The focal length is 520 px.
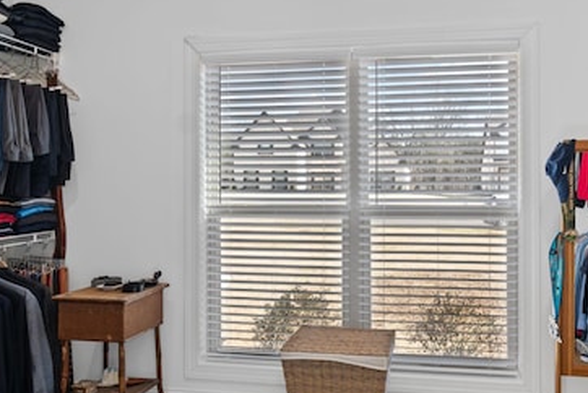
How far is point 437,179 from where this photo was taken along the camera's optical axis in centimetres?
275

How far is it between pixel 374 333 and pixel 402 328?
27cm

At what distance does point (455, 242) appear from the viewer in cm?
273

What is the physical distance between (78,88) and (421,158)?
6.83 ft

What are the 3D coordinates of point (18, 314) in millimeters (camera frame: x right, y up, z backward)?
(-1347, -585, -2814)

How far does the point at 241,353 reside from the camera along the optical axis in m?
3.11

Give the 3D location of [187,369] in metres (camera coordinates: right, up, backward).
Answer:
(-0.59, -1.00, -3.13)

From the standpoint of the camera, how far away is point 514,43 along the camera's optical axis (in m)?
2.61

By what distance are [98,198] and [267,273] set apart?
111cm

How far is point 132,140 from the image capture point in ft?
10.6

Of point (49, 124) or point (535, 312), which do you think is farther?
point (49, 124)

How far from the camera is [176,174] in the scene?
315 cm

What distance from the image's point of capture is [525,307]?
261cm

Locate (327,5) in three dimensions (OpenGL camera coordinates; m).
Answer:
(0.19, 1.06, -2.89)

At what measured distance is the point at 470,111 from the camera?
106 inches

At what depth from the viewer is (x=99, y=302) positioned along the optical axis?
2.71m

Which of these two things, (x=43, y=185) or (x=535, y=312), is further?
(x=43, y=185)

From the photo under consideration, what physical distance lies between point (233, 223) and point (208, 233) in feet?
0.51

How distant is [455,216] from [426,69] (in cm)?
82

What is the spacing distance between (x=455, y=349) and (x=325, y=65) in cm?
173
